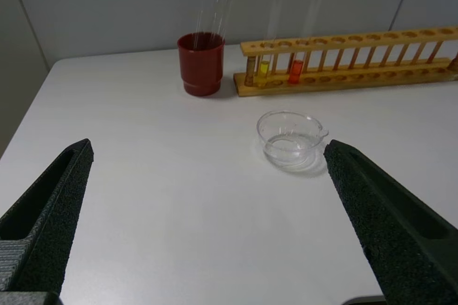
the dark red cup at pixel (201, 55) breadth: 73 millimeters.
